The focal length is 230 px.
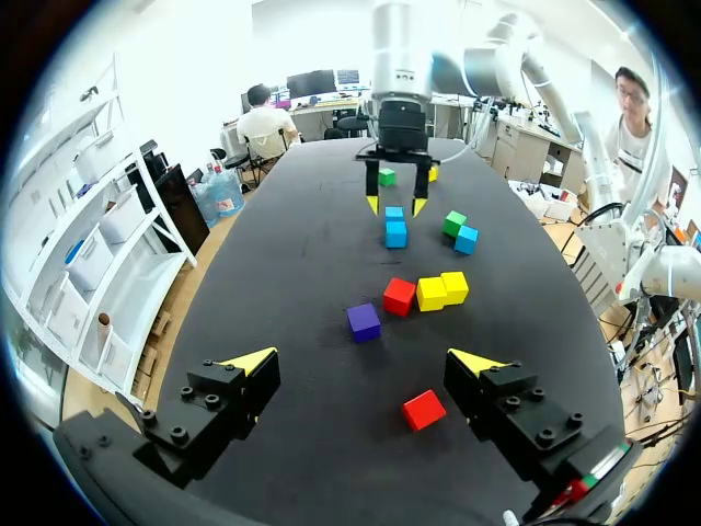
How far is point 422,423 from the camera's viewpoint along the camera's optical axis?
167 mm

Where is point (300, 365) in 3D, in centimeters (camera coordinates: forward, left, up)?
(24.1, 6.9, -11.1)

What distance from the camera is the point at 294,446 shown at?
17.6cm

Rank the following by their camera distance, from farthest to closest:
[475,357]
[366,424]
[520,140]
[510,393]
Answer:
1. [520,140]
2. [366,424]
3. [475,357]
4. [510,393]

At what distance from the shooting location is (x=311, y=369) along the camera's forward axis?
237mm

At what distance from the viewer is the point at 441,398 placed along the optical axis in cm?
20.5

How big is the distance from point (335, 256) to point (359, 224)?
3.56 inches

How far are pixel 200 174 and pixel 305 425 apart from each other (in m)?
2.612

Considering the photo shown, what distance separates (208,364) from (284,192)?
0.520m

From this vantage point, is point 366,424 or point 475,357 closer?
point 475,357

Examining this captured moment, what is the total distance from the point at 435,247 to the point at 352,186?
0.846ft

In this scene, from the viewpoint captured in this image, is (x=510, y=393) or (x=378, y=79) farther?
(x=378, y=79)

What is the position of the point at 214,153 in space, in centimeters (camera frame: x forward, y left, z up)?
(172.7, 144.6, 112.3)

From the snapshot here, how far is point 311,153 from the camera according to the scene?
2.307 feet

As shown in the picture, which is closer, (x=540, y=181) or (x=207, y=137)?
(x=540, y=181)

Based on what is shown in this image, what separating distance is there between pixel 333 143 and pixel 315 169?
0.254 meters

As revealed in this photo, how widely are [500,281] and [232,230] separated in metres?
0.508

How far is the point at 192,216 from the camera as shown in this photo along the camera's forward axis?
1.483m

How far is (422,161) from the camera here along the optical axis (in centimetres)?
32.5

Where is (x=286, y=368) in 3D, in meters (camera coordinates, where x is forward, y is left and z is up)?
(0.237, 0.086, -0.115)

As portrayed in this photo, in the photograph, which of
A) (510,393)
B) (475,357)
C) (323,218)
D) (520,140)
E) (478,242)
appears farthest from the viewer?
(520,140)

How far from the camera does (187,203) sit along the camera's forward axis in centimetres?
140.7

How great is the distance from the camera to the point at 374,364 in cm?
23.9
